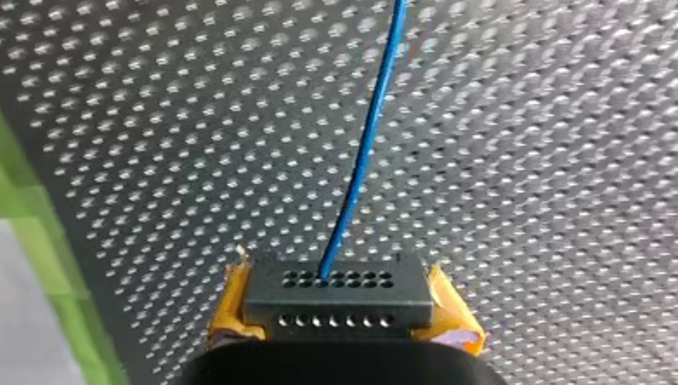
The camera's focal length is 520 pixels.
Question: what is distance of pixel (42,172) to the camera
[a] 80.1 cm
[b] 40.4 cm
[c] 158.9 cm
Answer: [b] 40.4 cm

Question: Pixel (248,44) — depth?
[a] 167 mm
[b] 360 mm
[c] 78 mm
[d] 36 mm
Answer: [b] 360 mm

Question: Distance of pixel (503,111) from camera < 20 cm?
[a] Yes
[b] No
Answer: [b] No

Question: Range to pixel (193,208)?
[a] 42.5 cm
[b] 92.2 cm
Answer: [a] 42.5 cm

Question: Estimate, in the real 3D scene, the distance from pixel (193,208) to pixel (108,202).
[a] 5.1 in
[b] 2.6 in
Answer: [b] 2.6 in

